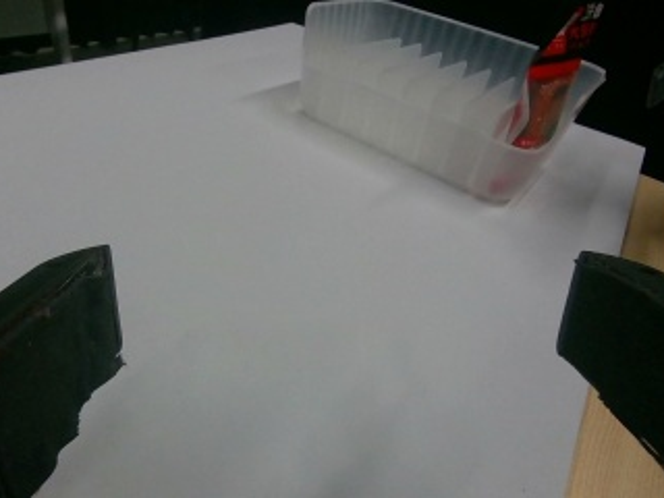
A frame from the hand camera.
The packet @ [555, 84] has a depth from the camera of 0.336 m.
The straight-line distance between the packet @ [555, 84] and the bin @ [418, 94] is 0.096 m.
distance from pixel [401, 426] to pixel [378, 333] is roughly 0.052 m
